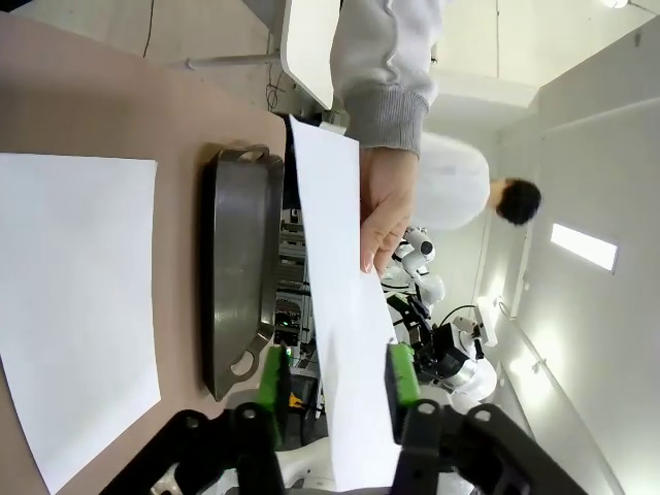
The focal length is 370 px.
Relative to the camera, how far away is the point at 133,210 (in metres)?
0.346

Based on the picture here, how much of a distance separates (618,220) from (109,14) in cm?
300.2

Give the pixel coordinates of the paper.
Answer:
(340, 308)

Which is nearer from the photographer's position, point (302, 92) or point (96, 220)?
point (96, 220)

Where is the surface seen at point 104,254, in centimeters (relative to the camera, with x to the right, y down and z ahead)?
(-21.2, 0.4, 31.0)

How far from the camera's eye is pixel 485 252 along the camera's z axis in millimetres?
4986

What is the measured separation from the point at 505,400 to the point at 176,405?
153.40 inches

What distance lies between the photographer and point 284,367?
141mm

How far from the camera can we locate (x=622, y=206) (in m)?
1.881

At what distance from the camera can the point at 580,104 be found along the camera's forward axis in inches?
94.31

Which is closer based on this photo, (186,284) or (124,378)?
(124,378)

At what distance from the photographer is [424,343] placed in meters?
0.598

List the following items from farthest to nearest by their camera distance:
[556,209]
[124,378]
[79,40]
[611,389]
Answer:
1. [556,209]
2. [611,389]
3. [124,378]
4. [79,40]

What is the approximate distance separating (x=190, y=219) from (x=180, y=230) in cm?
2.4

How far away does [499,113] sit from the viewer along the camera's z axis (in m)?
3.899

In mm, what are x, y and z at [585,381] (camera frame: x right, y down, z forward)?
(1825, 925, 2068)

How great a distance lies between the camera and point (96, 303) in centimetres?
30.3

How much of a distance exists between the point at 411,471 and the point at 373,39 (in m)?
0.299
